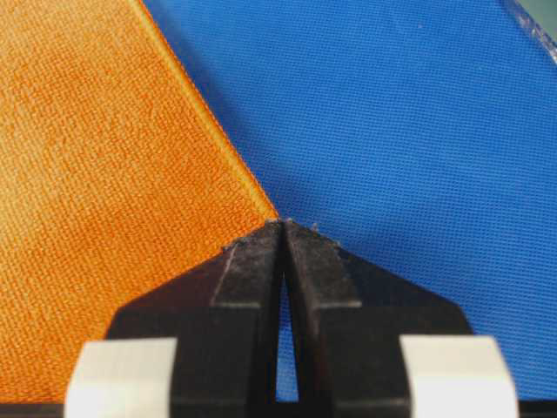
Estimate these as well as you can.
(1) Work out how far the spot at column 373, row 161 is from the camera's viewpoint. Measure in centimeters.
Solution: 21.2 centimeters
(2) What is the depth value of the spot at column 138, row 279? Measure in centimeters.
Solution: 18.8 centimeters
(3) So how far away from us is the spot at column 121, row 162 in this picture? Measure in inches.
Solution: 7.7 inches
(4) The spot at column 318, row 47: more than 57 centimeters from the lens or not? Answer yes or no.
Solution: no
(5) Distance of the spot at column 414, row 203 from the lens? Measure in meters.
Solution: 0.205 meters
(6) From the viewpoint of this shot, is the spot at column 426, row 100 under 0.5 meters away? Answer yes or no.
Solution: yes
